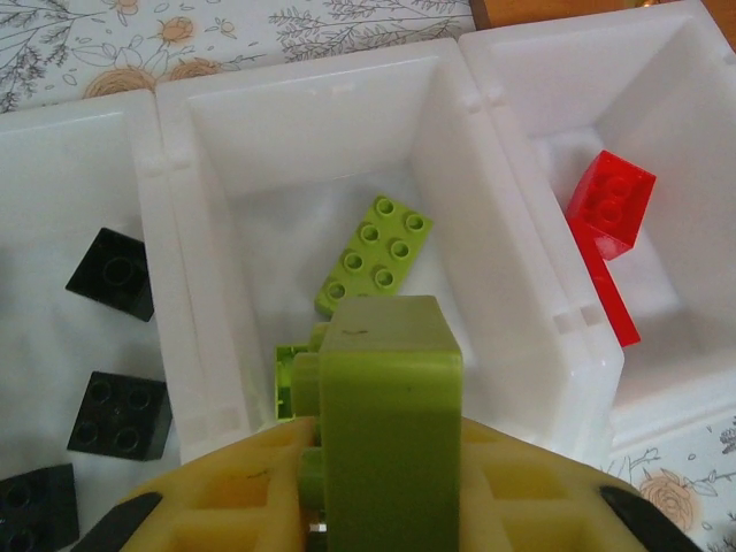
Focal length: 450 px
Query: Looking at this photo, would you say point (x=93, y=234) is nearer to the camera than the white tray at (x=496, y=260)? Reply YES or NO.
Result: NO
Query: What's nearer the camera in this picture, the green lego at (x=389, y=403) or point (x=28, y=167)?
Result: green lego at (x=389, y=403)
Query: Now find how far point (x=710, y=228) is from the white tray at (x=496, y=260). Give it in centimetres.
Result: 12.4
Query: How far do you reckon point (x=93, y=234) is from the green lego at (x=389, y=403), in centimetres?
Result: 21.3
